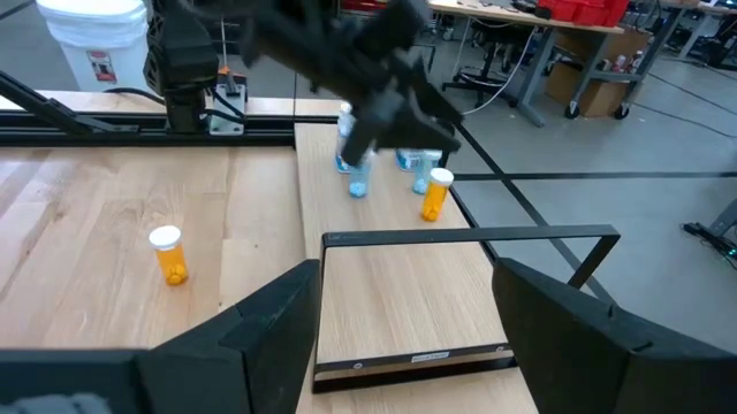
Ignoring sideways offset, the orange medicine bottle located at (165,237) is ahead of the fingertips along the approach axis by 0.217m.
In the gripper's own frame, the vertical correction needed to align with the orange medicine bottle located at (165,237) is 0.090m down.
